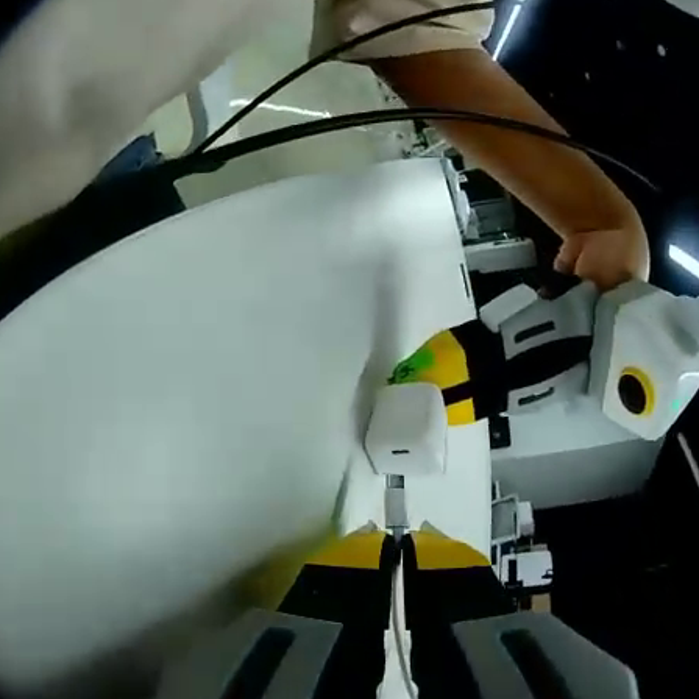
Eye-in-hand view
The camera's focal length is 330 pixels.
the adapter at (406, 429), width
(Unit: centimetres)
3.7 centimetres
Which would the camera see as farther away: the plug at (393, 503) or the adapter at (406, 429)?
the adapter
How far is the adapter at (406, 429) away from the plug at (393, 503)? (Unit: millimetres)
36 millimetres
